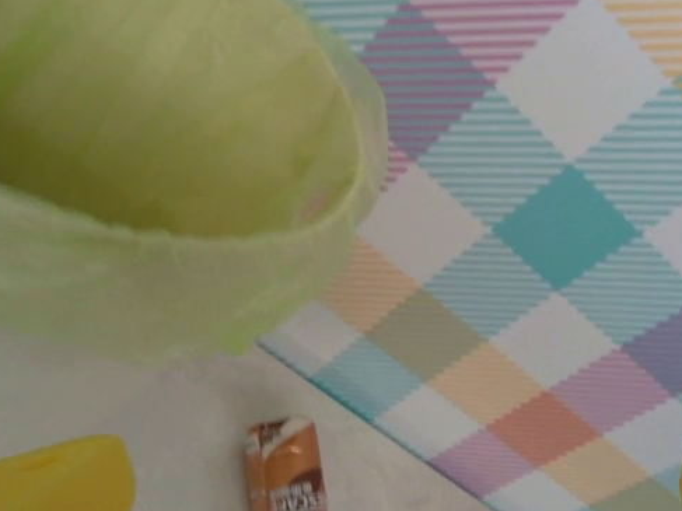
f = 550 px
How much left-right adjustment before the fingers are lined up with the yellow-green bag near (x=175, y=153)? (in cm) Digits only. Count left as positive.
15.4

